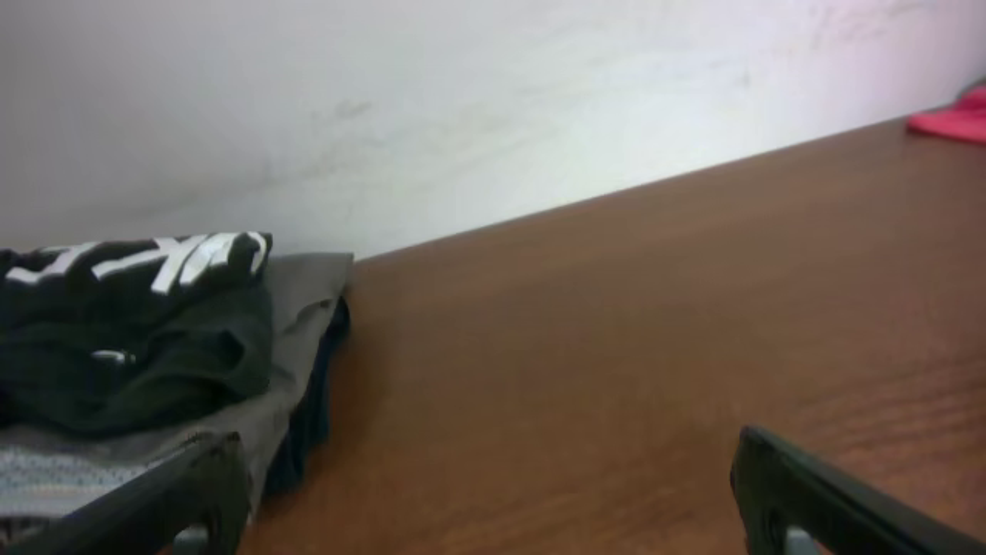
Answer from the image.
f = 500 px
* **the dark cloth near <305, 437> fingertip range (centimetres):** 28.9
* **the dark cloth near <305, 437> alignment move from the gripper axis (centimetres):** 13.0 to the left, 17.7 down
